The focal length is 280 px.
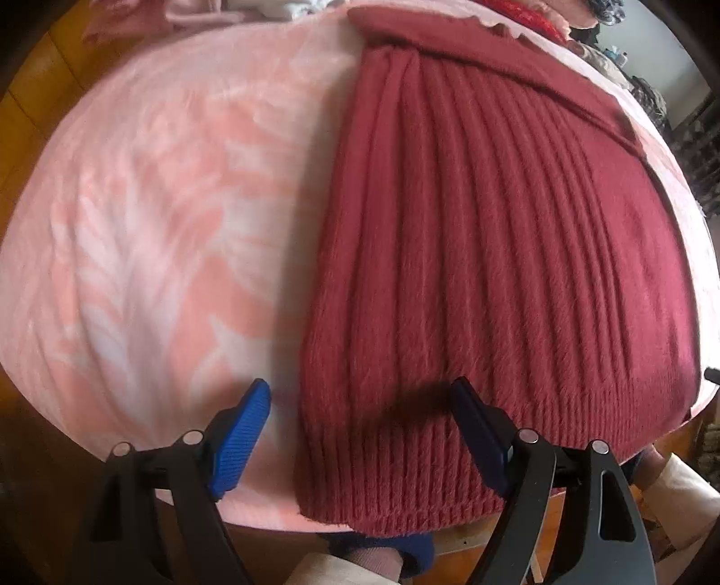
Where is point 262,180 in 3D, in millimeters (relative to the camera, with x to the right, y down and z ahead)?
(-56, -74, 145)

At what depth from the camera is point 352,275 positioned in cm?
12.5

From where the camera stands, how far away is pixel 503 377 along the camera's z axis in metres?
0.117

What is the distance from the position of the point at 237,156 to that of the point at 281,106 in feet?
0.190

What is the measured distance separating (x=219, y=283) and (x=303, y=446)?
9.1 cm

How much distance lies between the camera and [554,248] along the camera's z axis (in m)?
0.136

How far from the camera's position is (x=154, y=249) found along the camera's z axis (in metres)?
0.129

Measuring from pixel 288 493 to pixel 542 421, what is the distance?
134 millimetres

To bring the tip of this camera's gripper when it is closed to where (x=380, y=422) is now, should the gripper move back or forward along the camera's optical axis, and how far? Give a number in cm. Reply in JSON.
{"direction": "back", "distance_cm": 1.9}

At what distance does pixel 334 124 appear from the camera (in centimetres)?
15.8

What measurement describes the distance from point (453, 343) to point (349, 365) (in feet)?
0.163

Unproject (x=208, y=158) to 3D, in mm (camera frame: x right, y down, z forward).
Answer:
(-100, -99, 146)

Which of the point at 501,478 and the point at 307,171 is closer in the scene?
the point at 501,478

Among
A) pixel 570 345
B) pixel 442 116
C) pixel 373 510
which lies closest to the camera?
pixel 373 510

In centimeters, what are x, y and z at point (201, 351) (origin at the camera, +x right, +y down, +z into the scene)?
(-7.9, 2.3, 12.3)

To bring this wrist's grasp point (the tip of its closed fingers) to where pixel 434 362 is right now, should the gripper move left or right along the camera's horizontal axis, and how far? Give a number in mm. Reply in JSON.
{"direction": "right", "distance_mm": 35}

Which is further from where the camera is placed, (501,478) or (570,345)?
(570,345)

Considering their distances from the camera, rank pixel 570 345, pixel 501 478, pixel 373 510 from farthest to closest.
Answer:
pixel 570 345, pixel 373 510, pixel 501 478

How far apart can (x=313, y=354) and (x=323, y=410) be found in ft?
0.080

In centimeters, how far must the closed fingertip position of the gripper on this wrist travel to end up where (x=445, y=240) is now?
8.2

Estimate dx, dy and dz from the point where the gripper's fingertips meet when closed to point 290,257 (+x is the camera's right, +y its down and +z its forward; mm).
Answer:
(-34, -60, 6)

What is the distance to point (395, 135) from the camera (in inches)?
5.58

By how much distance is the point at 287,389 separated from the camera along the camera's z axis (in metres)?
0.124

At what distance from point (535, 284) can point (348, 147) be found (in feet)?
0.409

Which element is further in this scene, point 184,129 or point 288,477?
point 184,129

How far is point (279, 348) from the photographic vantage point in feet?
0.417

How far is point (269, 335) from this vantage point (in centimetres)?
12.8
